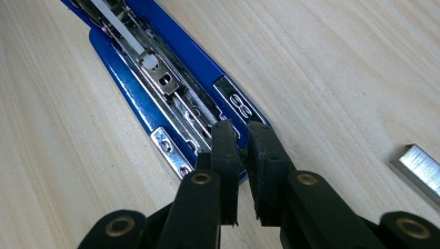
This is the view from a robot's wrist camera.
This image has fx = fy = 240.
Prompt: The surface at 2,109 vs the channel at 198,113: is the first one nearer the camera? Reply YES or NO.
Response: NO

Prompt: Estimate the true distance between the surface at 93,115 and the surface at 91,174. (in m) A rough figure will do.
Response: 0.04 meters

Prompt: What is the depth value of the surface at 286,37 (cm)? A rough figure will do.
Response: 15 centimeters

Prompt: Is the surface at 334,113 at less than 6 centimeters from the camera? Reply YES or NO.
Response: NO

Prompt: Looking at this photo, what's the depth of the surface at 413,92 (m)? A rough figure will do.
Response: 0.13 meters

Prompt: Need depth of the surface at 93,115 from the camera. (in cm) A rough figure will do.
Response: 15 centimeters

